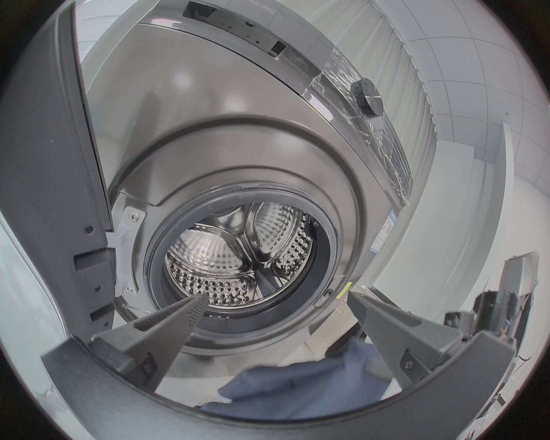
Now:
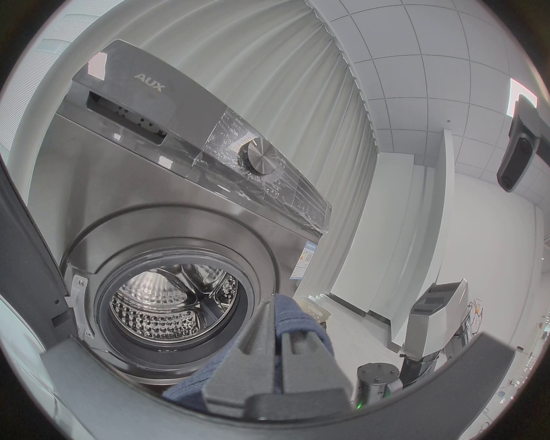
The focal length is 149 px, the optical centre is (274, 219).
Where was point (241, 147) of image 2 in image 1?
[352, 82]
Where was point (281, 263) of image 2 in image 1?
[369, 227]
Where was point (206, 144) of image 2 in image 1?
[324, 68]
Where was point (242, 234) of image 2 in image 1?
[342, 181]
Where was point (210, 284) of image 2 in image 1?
[268, 254]
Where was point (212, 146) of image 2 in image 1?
[330, 72]
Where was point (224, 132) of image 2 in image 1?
[336, 64]
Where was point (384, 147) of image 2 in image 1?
[444, 135]
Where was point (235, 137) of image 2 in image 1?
[346, 72]
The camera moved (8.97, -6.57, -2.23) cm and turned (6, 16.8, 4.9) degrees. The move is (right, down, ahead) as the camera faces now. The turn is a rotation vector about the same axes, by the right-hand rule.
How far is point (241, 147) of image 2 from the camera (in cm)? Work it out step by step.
In image 1: (352, 82)
Lens distortion: too large to triangulate
Depth by eye ≈ 20.2 cm
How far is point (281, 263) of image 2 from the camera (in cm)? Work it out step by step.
In image 1: (369, 227)
Lens distortion: too large to triangulate
Depth by eye ≈ 33.7 cm
